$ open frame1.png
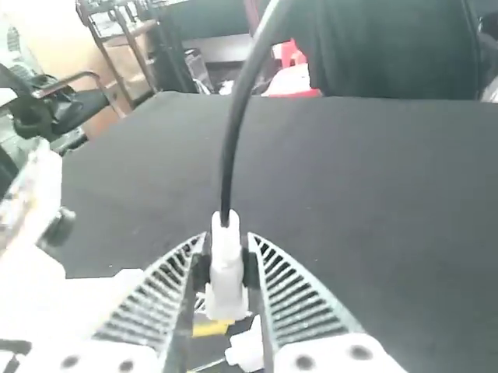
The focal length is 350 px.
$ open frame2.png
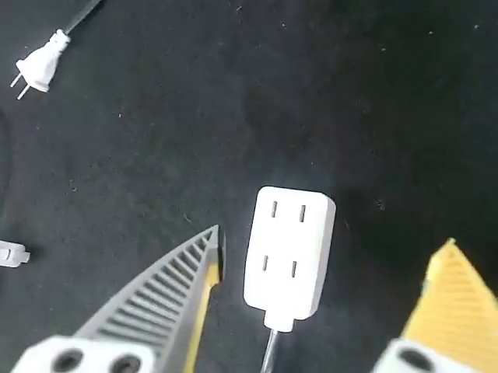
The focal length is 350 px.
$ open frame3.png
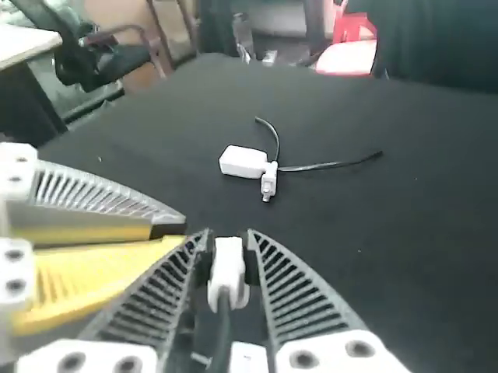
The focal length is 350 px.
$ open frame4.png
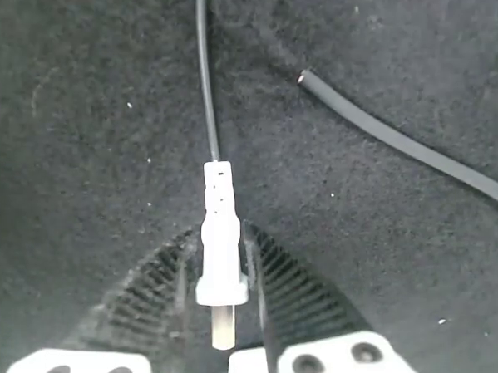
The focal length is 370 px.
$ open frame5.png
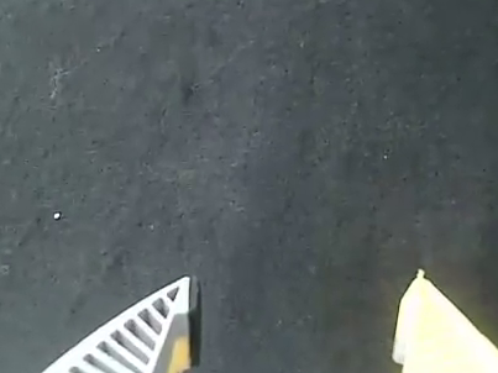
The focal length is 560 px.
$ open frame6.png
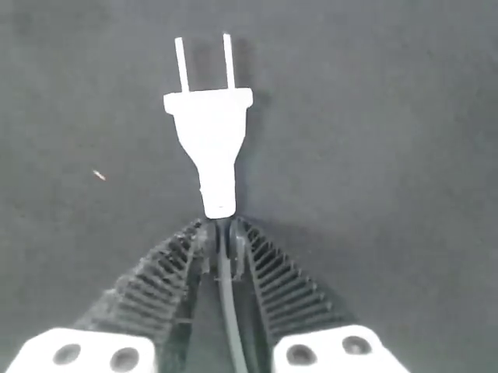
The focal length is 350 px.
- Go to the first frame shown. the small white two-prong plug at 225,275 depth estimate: 12 cm
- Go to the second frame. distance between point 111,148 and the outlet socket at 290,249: 15 cm
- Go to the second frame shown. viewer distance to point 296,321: 16 cm
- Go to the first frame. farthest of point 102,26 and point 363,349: Point 102,26
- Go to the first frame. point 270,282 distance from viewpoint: 10 cm
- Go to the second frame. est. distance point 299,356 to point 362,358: 3 cm
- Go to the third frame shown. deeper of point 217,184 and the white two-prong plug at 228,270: Point 217,184
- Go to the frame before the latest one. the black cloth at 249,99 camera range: 21 cm
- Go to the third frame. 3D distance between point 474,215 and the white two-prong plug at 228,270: 25 cm
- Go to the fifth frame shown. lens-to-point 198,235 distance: 20 cm
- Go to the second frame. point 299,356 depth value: 16 cm
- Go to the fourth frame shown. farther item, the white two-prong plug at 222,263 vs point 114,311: The white two-prong plug at 222,263
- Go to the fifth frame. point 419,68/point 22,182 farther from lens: Point 22,182
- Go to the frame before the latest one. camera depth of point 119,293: 20 cm
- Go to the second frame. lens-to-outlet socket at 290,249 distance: 14 cm
